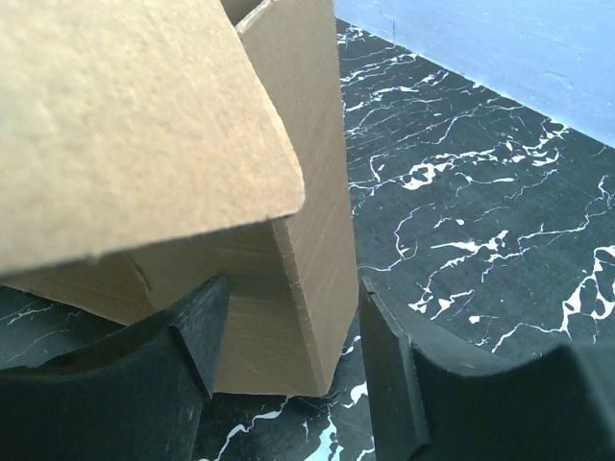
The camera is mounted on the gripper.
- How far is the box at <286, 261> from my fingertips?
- 1.1 centimeters
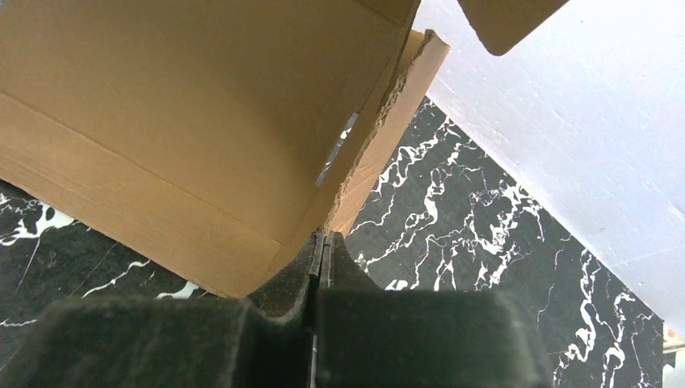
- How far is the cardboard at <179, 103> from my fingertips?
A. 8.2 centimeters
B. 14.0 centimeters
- B.
